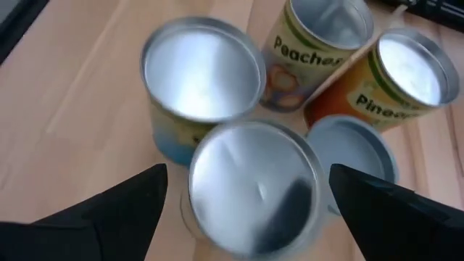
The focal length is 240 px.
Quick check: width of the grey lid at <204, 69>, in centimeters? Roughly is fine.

approximately 7 centimeters

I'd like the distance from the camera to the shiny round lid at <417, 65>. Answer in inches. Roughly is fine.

approximately 7 inches

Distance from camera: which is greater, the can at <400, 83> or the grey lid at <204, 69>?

the can

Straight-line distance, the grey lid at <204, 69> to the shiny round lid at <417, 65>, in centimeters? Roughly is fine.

approximately 15 centimeters

